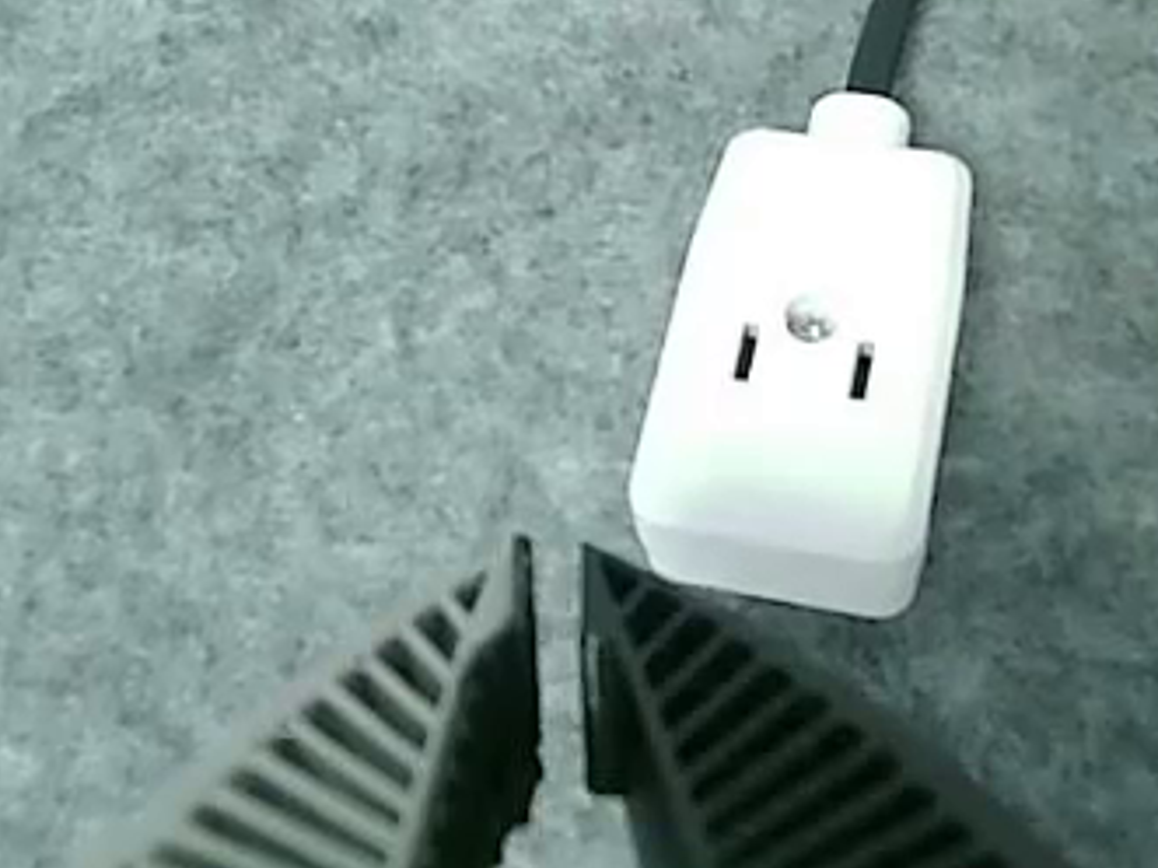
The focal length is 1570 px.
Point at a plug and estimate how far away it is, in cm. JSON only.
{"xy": [795, 414], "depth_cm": 15.6}
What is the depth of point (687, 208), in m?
0.19
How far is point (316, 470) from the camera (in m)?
0.18
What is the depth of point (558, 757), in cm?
17.0
